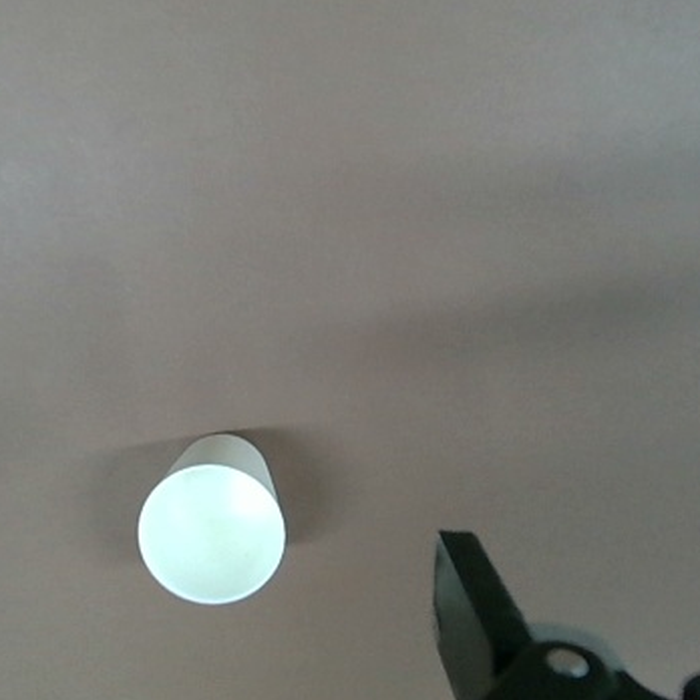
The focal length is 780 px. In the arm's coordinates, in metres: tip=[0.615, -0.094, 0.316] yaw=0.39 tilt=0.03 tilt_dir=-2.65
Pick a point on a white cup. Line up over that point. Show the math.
White cup: pixel (210, 532)
Spot straight below the gripper: (251, 333)
Offset right in the picture ≈ -0.021 m
Offset up in the picture ≈ -0.090 m
Picture right, in the arm's axes = (cos(yaw), sin(yaw)) = (cos(0.39), sin(0.39)) = (0.925, 0.380)
Picture up, in the arm's axes = (-sin(yaw), cos(yaw)) = (-0.380, 0.925)
Move = offset right × picture right + offset up × picture up = -0.021 × (0.925, 0.380) + (-0.090) × (-0.380, 0.925) = (0.015, -0.091) m
Target = tip + move = (0.615, -0.094) + (0.015, -0.091) = (0.630, -0.185) m
Length of the move = √(0.015² + (-0.091)²) = 0.092 m
Already lined up (within 0.02 m)? 0.092 ≥ 0.02, so no
